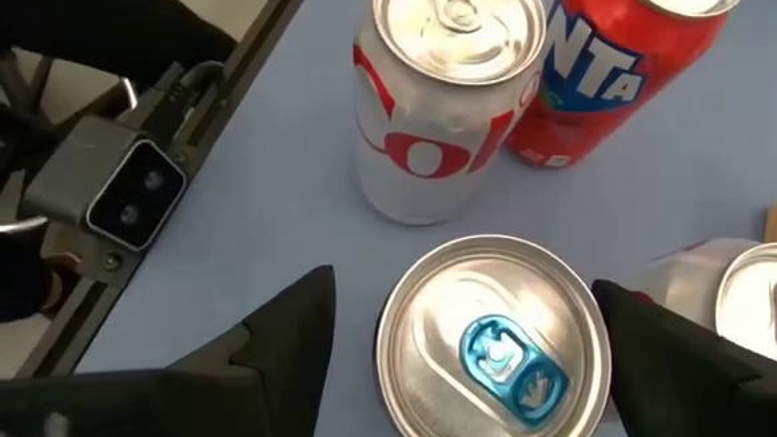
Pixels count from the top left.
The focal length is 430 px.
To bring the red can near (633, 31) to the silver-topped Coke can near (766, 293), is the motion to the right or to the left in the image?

Right

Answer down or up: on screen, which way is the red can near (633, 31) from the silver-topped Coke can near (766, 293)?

Up

